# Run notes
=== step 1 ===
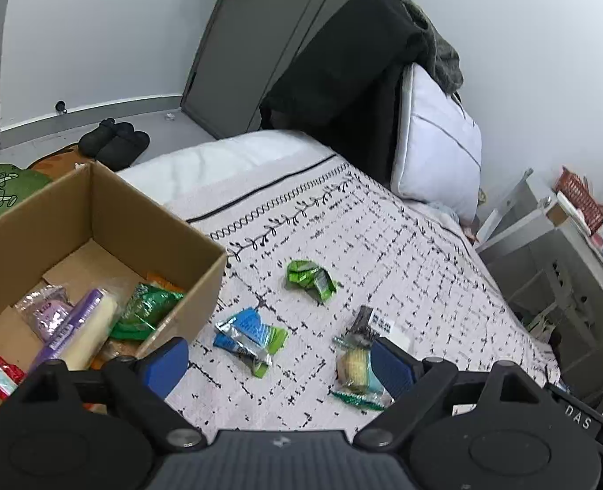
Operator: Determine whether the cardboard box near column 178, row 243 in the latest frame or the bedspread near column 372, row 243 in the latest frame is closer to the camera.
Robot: The cardboard box
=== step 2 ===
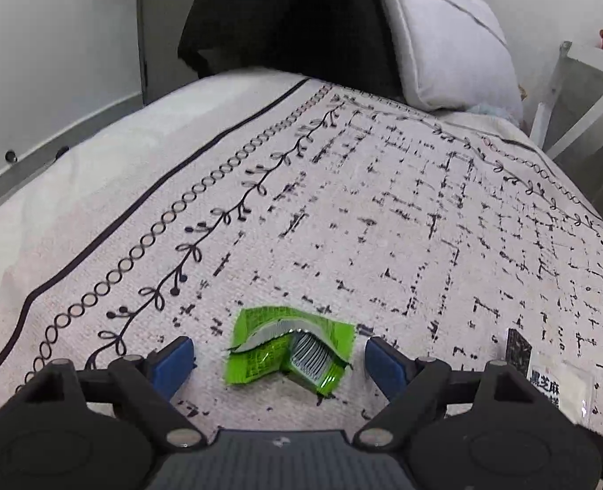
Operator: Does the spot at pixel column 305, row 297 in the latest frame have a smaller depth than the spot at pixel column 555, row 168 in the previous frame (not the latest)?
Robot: Yes
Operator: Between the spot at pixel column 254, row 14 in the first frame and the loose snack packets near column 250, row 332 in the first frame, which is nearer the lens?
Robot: The loose snack packets near column 250, row 332 in the first frame
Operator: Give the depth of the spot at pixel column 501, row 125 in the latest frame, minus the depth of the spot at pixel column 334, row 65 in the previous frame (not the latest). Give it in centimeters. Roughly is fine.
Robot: -21 centimeters
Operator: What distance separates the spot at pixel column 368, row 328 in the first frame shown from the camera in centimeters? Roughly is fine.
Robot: Approximately 32 centimeters
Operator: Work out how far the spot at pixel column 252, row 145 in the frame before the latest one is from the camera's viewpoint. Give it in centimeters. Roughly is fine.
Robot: Approximately 51 centimeters
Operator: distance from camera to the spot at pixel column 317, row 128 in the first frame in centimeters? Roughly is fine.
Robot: Approximately 63 centimeters
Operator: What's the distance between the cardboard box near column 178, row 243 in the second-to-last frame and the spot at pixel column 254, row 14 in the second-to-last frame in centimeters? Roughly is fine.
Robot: Approximately 126 centimeters
